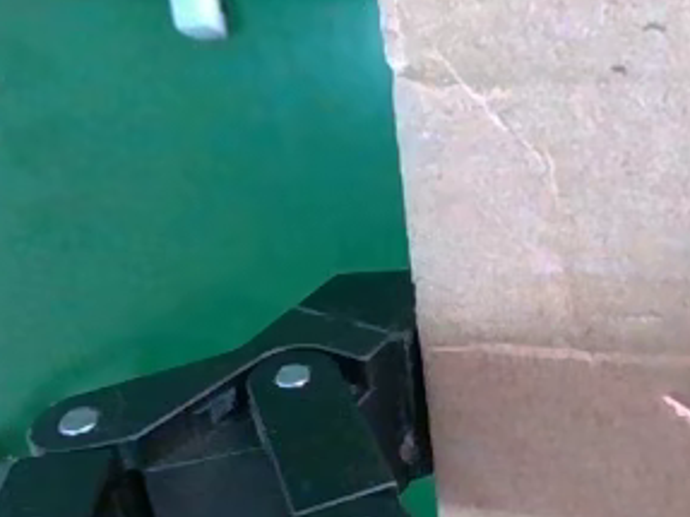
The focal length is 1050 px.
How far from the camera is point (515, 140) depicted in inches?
4.93

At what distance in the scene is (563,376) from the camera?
5.22 inches

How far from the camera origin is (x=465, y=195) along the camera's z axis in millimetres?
130

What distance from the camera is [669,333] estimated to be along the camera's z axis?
125 millimetres

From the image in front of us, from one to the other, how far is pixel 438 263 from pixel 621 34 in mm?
38

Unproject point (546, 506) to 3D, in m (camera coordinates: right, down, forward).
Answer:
(0.027, 0.033, 0.140)

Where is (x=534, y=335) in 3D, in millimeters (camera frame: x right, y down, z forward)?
(24, 10, 132)

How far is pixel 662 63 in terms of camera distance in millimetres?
115

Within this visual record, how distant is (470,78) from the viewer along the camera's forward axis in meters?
0.125

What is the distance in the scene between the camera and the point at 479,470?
0.142 m

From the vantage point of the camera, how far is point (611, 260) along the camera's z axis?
125 mm

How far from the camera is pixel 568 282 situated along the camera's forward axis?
12.8cm

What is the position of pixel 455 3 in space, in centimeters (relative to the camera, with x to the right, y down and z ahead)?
(1.3, -3.0, 12.3)
